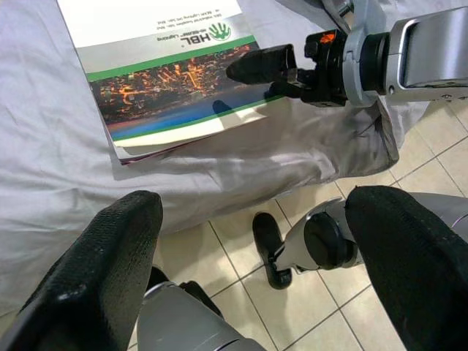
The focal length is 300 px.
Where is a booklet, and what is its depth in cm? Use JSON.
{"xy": [155, 58], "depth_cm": 32.8}
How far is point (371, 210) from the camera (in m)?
0.09
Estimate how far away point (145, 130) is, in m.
0.31
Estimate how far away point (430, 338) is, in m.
0.06
